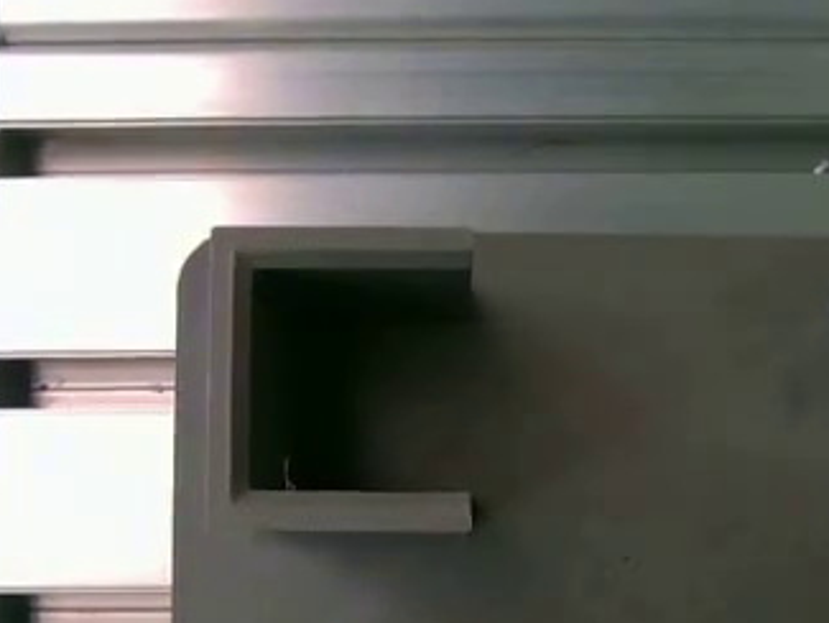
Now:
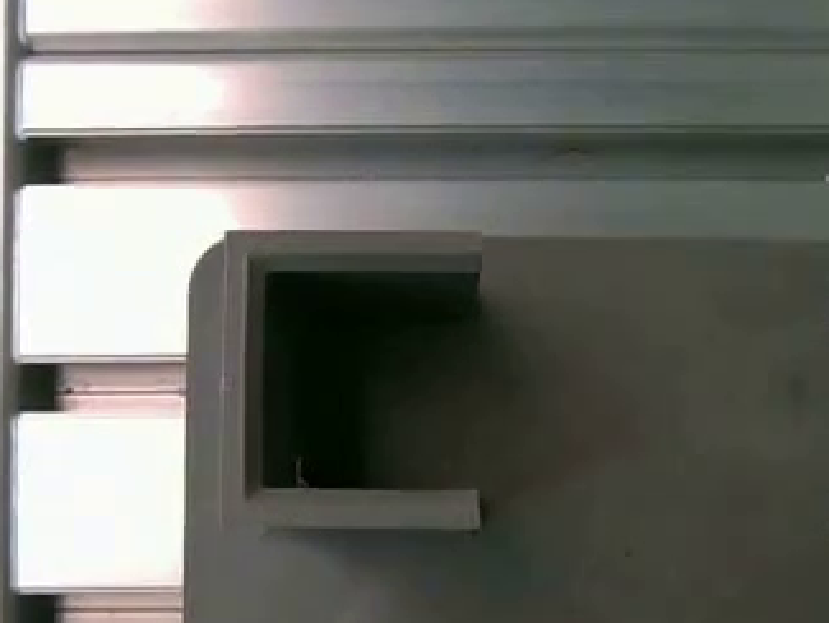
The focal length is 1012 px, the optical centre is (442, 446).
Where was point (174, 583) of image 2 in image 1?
[155, 583]
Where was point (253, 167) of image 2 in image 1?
[239, 159]
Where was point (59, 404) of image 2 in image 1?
[35, 401]
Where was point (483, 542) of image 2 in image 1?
[476, 545]
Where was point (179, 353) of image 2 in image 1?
[160, 349]
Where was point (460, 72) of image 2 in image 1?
[454, 65]
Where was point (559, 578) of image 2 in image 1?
[555, 581]
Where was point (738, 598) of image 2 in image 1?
[737, 602]
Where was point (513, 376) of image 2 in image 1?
[508, 375]
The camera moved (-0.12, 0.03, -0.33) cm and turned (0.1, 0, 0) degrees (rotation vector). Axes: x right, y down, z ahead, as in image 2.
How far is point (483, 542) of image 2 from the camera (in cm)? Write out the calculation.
Match in image 1: (476, 545)
Lens distortion: small
With the camera's turn undone = (476, 545) rotated by (-0.1, 0, 0) degrees = (476, 547)
Disparity in x = 476 − 483 = -7 px, too small to triangulate
Estimated depth ≈ 16.8 cm
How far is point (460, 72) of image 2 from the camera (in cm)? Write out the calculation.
Match in image 1: (454, 65)
Lens distortion: small
With the camera's turn undone = (454, 65) rotated by (-0.1, 0, 0) degrees = (454, 67)
Disparity in x = 454 − 460 = -6 px, too small to triangulate
Estimated depth ≈ 17.9 cm
